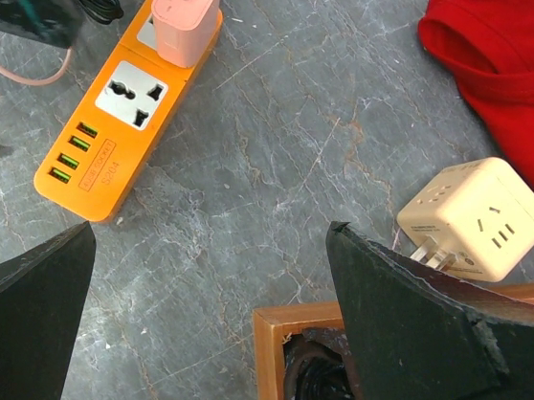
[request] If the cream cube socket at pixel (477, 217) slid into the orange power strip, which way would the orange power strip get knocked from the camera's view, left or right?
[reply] left
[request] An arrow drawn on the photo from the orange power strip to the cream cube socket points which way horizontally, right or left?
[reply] right
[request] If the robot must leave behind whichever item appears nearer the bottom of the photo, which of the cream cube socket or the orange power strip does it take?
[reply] the orange power strip
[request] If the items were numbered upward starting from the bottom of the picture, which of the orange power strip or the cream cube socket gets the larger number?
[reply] the orange power strip
